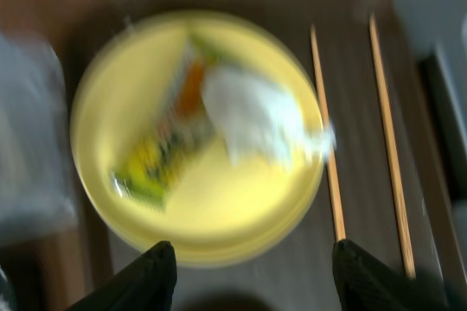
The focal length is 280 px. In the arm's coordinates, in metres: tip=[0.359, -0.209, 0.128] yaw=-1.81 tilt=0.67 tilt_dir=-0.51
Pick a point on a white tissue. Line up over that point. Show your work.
White tissue: at (252, 109)
Going straight down, the gripper lands at: (216, 228)
Offset right in the picture ≈ 0.021 m
Offset up in the picture ≈ 0.087 m
Picture right, in the arm's axes = (cos(yaw), sin(yaw)) = (cos(-1.81), sin(-1.81)) = (-0.237, -0.972)
Picture up, in the arm's axes = (-sin(yaw), cos(yaw)) = (0.972, -0.237)
Move = offset right · picture right + offset up · picture up = 0.021 · (-0.237, -0.972) + 0.087 · (0.972, -0.237) = (0.080, -0.041) m
Target = tip + move = (0.359, -0.209) + (0.080, -0.041) = (0.439, -0.250) m
Distance to move = √(0.080² + (-0.041)²) = 0.090 m
Lined up before the move (within 0.02 m)? 0.090 ≥ 0.02, so no
